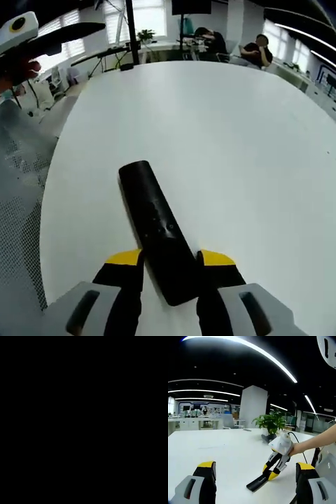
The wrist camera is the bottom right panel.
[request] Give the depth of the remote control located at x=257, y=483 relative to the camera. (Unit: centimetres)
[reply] approximately 19.9 cm
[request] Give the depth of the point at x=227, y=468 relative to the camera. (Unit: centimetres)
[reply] approximately 27.8 cm
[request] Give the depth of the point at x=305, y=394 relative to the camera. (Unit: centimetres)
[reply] approximately 288.5 cm
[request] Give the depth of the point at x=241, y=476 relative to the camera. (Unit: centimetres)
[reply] approximately 23.8 cm
